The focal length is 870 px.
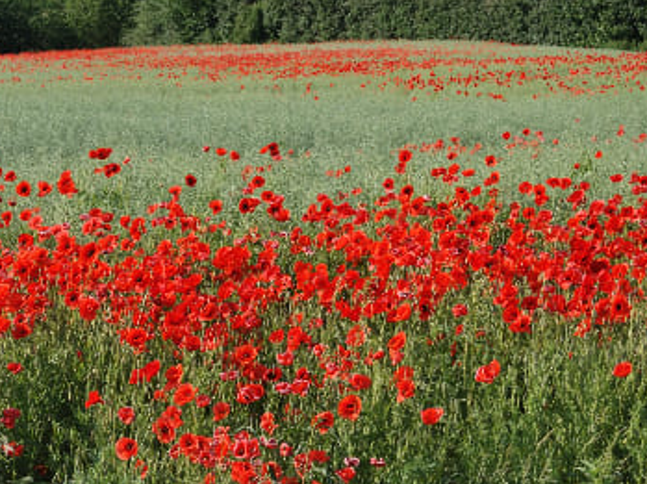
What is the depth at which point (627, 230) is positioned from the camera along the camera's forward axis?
5.45m

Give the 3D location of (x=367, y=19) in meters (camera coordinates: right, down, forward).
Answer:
(2.23, -11.13, 43.40)

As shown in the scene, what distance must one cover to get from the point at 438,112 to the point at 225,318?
11824 millimetres

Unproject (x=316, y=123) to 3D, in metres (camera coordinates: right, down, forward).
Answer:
(-0.11, -1.85, 13.54)

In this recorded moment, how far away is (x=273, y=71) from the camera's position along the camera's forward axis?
77.3 feet

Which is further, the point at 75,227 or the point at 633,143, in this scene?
the point at 633,143

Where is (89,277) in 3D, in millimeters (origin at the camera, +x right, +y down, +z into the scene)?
(-1068, 161, 3986)

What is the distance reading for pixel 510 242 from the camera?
4243 mm

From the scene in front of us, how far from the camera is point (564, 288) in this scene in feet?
13.3

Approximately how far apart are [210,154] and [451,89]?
33.9 ft

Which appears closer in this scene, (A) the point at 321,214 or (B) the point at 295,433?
(B) the point at 295,433

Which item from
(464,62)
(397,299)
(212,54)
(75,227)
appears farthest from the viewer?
(212,54)

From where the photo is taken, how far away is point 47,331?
4091 mm

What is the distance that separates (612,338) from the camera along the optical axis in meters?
3.99

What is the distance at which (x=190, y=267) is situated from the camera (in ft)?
15.0

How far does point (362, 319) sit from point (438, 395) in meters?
0.69

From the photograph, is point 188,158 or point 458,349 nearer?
point 458,349

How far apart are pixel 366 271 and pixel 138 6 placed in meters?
52.3

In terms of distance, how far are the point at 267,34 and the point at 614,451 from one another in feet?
143

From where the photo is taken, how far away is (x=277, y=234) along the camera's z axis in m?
5.48

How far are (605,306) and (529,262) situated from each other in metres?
0.41

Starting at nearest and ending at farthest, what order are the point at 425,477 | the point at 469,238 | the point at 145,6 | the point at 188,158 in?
the point at 425,477
the point at 469,238
the point at 188,158
the point at 145,6

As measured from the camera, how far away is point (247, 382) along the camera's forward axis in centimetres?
352
